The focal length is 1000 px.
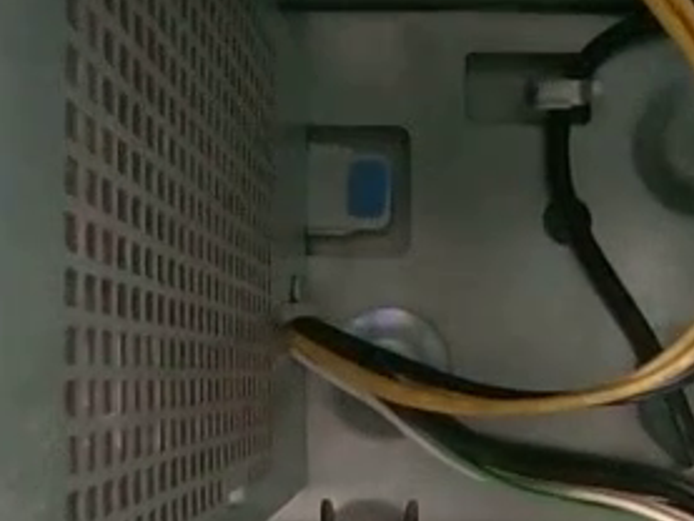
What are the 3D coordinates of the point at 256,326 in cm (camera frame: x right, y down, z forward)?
(-1.3, 1.0, 15.3)

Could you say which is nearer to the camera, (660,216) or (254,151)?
(254,151)

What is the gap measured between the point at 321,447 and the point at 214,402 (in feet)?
0.273

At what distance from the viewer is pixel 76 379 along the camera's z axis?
0.251ft

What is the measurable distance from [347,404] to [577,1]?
0.095m

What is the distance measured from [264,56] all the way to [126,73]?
0.076 m

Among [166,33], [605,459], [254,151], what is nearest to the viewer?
[166,33]

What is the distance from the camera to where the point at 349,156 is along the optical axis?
0.211 metres

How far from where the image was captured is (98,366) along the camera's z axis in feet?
0.269

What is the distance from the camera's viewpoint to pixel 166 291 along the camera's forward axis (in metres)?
0.103

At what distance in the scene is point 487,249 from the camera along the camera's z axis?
0.207 m

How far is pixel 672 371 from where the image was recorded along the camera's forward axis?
0.475 ft

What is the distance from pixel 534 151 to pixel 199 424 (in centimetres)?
11.7

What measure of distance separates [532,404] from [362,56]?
90 millimetres

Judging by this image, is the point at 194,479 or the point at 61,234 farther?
the point at 194,479

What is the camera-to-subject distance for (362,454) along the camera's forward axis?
0.203 meters

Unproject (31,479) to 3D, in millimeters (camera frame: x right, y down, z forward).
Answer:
(-21, 15, 67)

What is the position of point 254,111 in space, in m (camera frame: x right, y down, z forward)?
(-0.013, -0.022, 0.154)

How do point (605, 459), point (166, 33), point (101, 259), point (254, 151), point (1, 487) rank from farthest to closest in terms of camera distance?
point (605, 459)
point (254, 151)
point (166, 33)
point (101, 259)
point (1, 487)

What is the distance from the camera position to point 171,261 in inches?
4.17

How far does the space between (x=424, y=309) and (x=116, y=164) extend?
12.5 cm

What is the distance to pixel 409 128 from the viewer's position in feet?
0.695

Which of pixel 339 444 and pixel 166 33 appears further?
pixel 339 444
